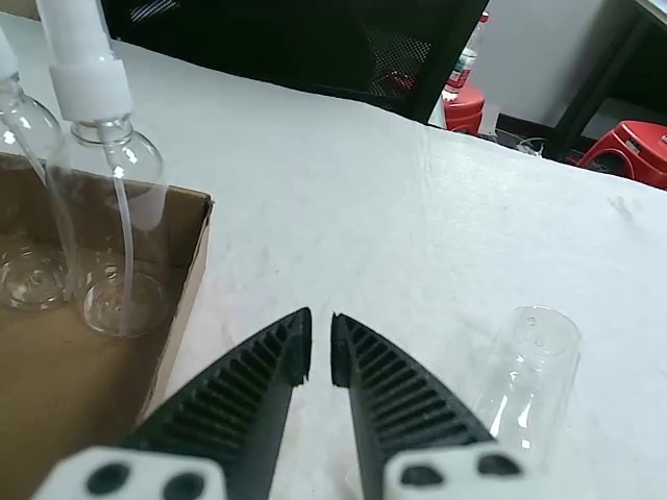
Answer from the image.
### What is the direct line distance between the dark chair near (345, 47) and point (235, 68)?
5.3 inches.

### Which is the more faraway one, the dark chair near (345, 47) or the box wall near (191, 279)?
The dark chair.

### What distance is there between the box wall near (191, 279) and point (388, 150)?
9.6 inches.

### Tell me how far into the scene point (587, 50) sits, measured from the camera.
74.3 inches.

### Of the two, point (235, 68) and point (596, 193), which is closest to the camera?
Point (596, 193).

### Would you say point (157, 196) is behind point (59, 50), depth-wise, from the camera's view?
Yep.

